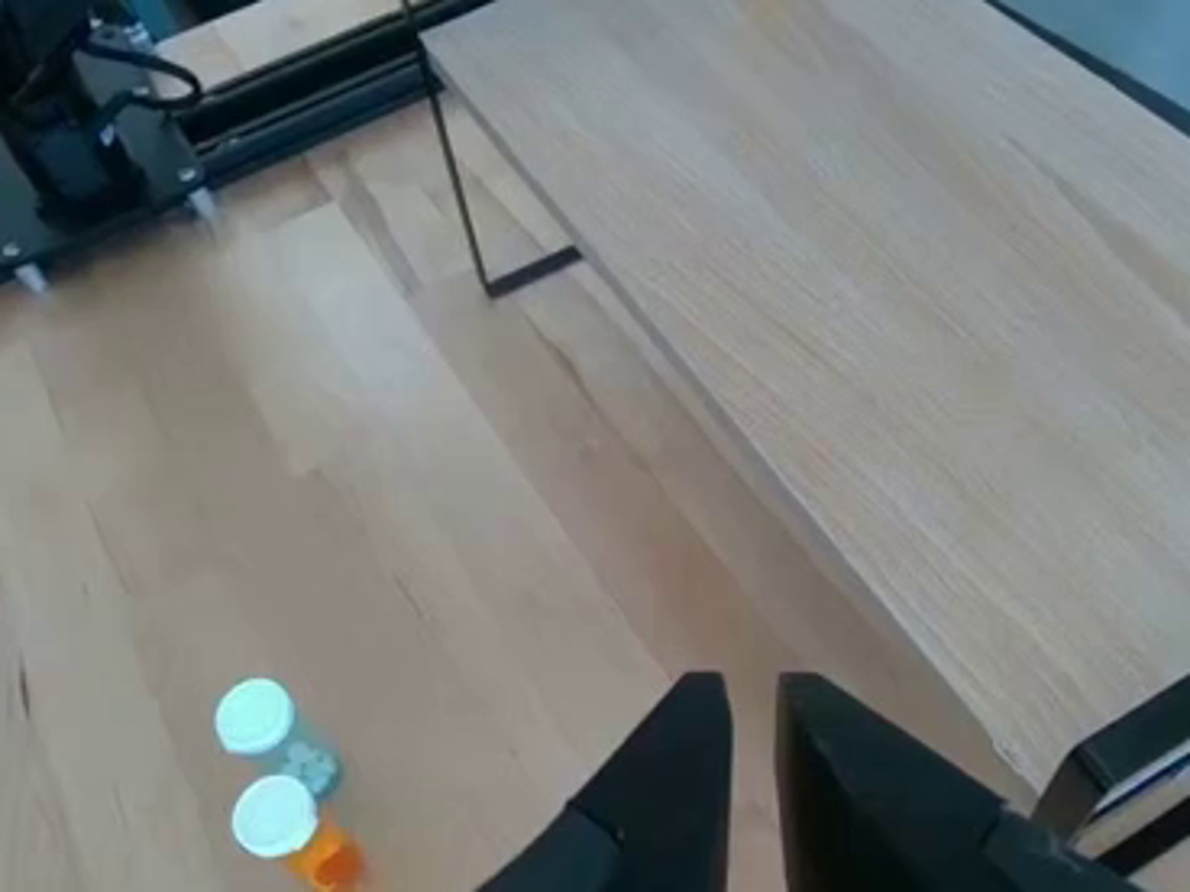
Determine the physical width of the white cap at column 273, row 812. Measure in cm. Somewhere near 3cm.
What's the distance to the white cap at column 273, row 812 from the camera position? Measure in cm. I'd estimate 35cm.
